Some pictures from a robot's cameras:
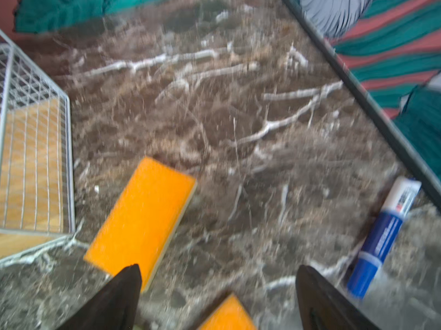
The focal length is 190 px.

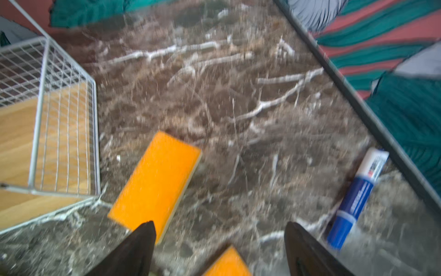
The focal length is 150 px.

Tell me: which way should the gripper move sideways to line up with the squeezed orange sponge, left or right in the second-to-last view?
Left.
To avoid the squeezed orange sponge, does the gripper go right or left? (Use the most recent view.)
Right.
